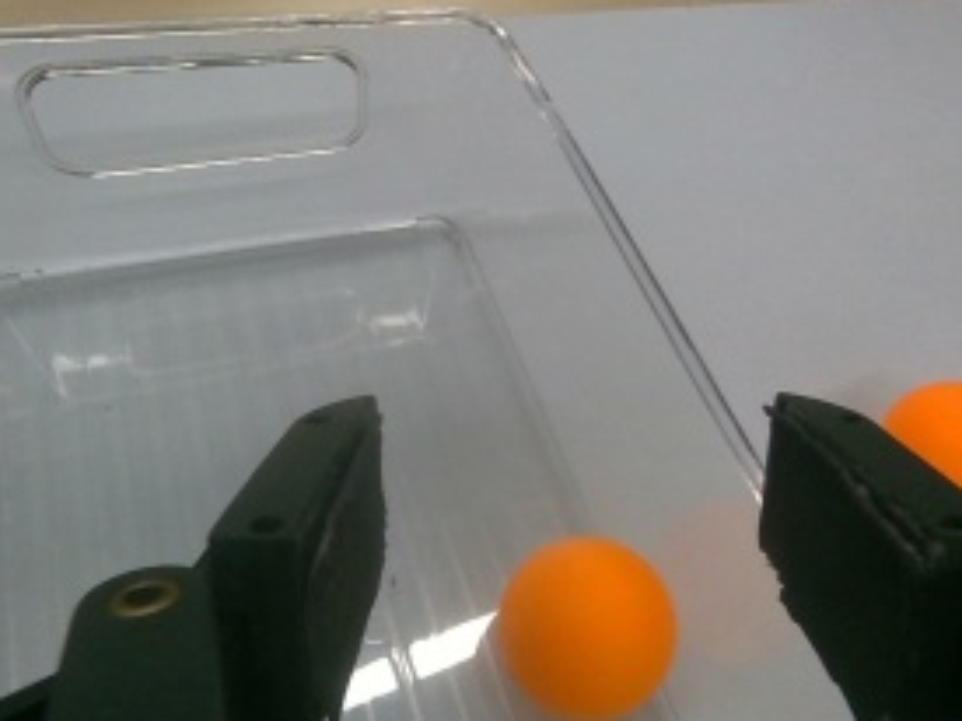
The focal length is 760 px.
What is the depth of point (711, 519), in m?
0.224
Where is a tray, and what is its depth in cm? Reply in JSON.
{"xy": [138, 239], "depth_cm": 24.1}
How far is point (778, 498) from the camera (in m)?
0.095
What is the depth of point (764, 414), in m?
0.248
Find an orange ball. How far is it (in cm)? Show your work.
Position in the image: (585, 624)
Edge pixels: (585, 537), (585, 719)
Size in pixels = 719 − 537 = 182 px
True size ≈ 3.9 cm
Depth = focal length × true size / size in pixels = 760 × 3.9 / 182 = 16.3 cm
